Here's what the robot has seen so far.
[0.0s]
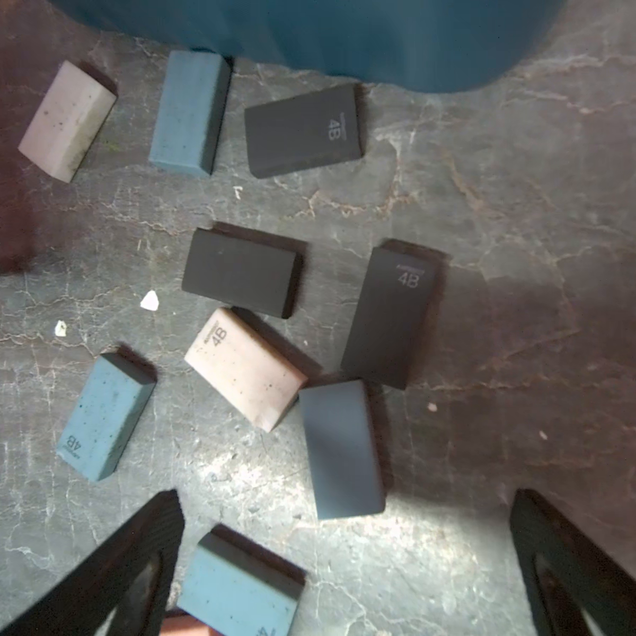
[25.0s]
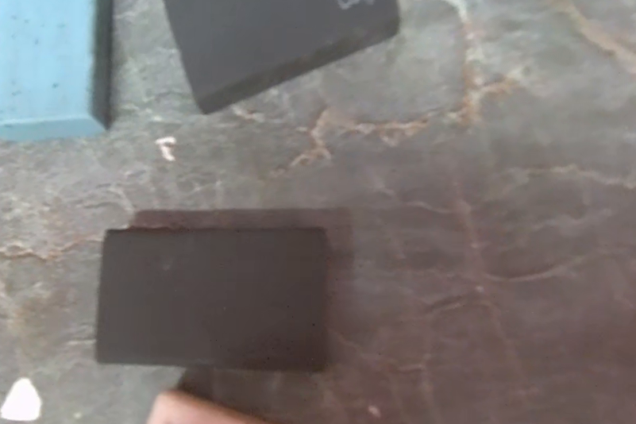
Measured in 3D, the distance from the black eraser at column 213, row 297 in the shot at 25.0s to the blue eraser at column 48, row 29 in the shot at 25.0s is 6.6 cm.
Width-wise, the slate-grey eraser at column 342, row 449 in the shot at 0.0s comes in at 2.5 cm.
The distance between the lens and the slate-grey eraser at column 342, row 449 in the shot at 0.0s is 13.0 cm.
